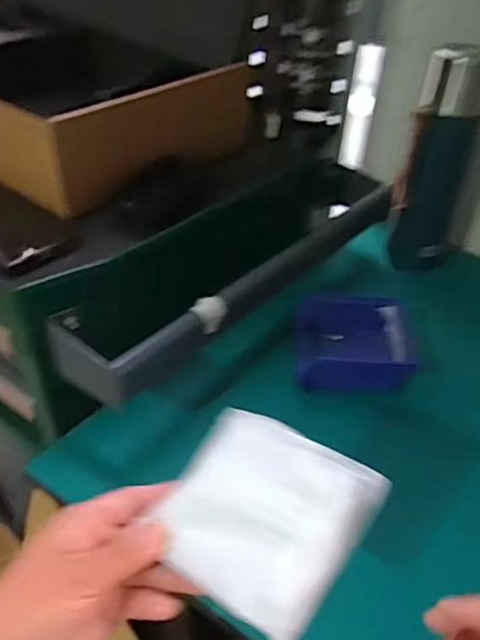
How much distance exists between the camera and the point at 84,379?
465mm

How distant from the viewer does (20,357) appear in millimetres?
505

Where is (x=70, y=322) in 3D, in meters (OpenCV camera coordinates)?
(-0.138, 0.008, 0.482)

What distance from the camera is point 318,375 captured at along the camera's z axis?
0.552 meters

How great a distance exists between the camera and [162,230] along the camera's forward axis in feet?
1.728

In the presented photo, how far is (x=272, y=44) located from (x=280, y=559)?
650 mm

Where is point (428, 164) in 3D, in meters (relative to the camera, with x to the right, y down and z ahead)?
(0.213, -0.164, 0.686)

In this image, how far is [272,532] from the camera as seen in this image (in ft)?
0.902

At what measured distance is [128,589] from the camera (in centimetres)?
29.1

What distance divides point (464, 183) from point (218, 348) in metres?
0.351

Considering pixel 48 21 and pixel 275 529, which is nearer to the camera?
pixel 275 529

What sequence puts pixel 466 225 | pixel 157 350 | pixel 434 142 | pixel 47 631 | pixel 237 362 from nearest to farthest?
pixel 47 631 → pixel 157 350 → pixel 237 362 → pixel 434 142 → pixel 466 225

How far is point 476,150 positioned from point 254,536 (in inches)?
21.85

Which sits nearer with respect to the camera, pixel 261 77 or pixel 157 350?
pixel 157 350

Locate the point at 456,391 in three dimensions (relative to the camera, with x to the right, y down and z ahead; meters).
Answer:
(0.286, 0.099, 0.738)

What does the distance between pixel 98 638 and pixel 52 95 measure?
0.634 meters

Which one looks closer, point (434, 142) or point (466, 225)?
point (434, 142)

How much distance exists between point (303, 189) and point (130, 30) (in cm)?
28.7

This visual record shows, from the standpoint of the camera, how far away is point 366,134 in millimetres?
807

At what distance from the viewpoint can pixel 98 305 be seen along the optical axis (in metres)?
0.510

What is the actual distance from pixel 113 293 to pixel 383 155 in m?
0.433

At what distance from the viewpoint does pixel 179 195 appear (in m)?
0.567

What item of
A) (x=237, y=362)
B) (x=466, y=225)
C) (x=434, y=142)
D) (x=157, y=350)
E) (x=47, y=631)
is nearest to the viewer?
(x=47, y=631)
